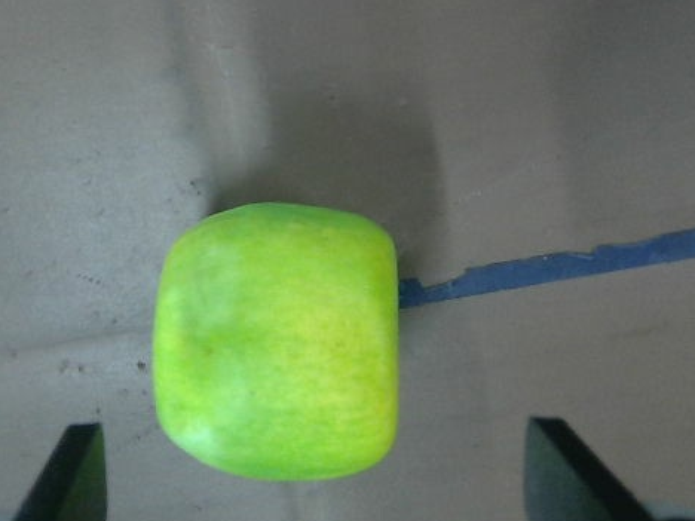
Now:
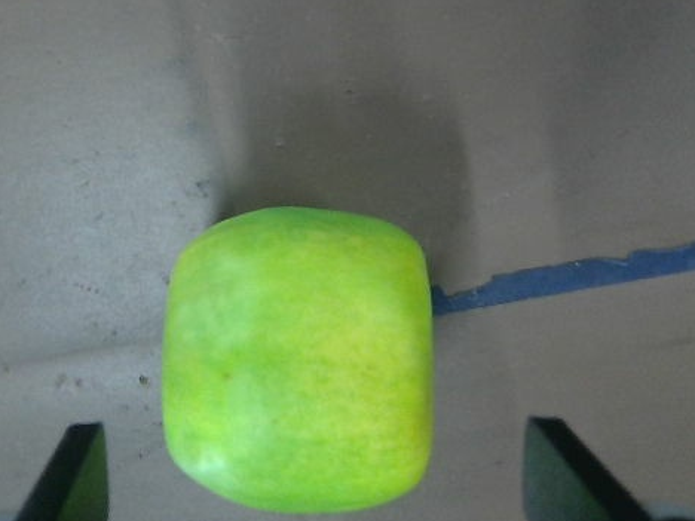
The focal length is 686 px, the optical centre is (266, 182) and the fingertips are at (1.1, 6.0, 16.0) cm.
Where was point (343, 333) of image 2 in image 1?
[314, 313]
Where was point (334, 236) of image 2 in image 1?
[309, 228]
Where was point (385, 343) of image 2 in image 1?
[351, 323]
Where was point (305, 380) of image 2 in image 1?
[279, 355]
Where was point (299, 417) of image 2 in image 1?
[274, 389]
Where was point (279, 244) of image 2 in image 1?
[259, 234]
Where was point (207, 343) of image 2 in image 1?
[192, 322]
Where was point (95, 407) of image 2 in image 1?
[96, 391]
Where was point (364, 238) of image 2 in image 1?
[336, 229]
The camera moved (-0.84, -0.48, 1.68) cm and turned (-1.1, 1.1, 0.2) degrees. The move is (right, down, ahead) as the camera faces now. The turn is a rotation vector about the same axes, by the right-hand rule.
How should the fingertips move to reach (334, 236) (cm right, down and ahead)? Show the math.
Same point in image 1: (309, 228)
Lens distortion: small
With the camera's turn undone = (309, 228) rotated by (1.1, -1.1, -0.2) degrees = (296, 215)
Parallax in x = 296 - 334 = -38 px
Pixels from centre = 296 - 266 = 30 px
Depth = (focal length · move right - pixels from centre · move ahead) / parallax = (686 · (-0.84) - 30 · 1.68) / (-38) = (-576.24 - 50.4) / (-38) = -626.64 / (-38) = 16.5 cm
Right of the camera = (x - centre x) · depth / focal length = (334 - 266) · 16.5 / 686 = 1.6 cm
Down from the camera = (y - centre y) · depth / focal length = (236 - 182) · 16.5 / 686 = 1.3 cm
From the fingertips = (right, down, depth) - fingertips = (1.6, 1.3, 16.5) - (1.1, 6.0, 16.0) = (0.5, -4.7, 0.5) cm
Between the fingers? no
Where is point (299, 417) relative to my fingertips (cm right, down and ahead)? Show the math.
Same point in image 1: (274, 389)
Lens distortion: small
With the camera's turn undone = (274, 389) rotated by (1.1, -1.1, -0.2) degrees = (262, 375)
Parallax in y = 375 - 417 = -42 px
Pixels from centre = 375 - 182 = 193 px
Depth = (focal length · move down - pixels from centre · move ahead) / parallax = (686 · (-0.48) - 193 · 1.68) / (-42) = (-329.28 - 324.24) / (-42) = -653.52 / (-42) = 15.6 cm
Right of the camera = (x - centre x) · depth / focal length = (299 - 266) · 15.6 / 686 = 0.8 cm
Down from the camera = (y - centre y) · depth / focal length = (417 - 182) · 15.6 / 686 = 5.3 cm
From the fingertips = (right, down, depth) - fingertips = (0.8, 5.3, 15.6) - (1.1, 6.0, 16.0) = (-0.3, -0.7, -0.4) cm
Between the fingers? yes
